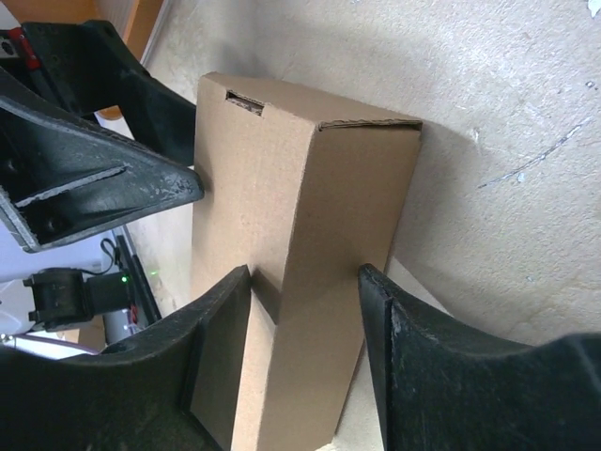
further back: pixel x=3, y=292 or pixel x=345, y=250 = pixel x=3, y=292
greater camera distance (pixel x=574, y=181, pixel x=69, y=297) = pixel x=69, y=297
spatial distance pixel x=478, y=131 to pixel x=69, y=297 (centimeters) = 57.6
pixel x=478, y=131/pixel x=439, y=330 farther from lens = pixel x=478, y=131
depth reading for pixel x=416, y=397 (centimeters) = 7.1
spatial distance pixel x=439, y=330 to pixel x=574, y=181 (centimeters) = 6.2
